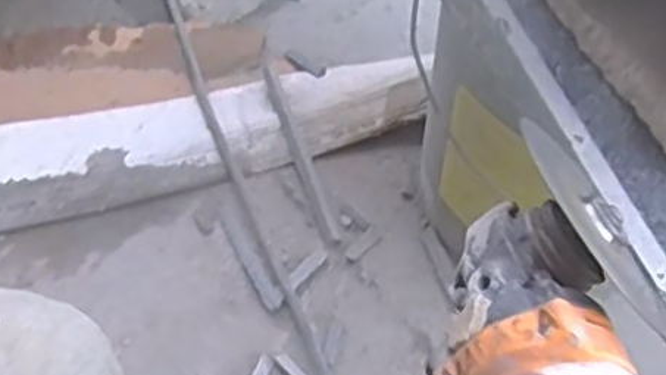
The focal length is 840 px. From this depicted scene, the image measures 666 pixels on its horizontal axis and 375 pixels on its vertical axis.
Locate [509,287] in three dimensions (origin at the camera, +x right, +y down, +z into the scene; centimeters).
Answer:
(7.0, 3.9, 33.2)

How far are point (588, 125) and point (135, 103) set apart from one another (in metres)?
0.545

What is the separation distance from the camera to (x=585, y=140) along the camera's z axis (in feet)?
1.367

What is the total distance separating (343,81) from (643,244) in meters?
0.525

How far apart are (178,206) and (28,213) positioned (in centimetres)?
13.4

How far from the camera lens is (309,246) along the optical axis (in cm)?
77.1

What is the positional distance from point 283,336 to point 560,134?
14.39 inches

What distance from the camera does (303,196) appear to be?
0.804m

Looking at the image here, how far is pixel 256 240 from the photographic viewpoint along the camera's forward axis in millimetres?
771

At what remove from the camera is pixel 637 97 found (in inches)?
16.61

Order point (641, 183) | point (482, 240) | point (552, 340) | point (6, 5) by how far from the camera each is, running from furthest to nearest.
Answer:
point (6, 5)
point (641, 183)
point (482, 240)
point (552, 340)

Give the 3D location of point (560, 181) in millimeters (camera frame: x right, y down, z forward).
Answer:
(94, -2, 349)

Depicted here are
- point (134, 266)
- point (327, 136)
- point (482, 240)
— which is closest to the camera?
point (482, 240)

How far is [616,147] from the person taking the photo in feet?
1.361

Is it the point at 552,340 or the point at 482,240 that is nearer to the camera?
the point at 552,340

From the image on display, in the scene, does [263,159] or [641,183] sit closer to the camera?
[641,183]

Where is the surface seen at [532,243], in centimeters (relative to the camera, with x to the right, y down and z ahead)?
(8.2, 2.3, 34.5)

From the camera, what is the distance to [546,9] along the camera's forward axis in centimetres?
47.5

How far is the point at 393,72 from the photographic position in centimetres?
88.0

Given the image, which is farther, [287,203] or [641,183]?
[287,203]

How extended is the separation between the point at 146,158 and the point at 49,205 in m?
0.100

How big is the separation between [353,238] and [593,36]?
1.236ft

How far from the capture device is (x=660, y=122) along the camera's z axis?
1.344 feet
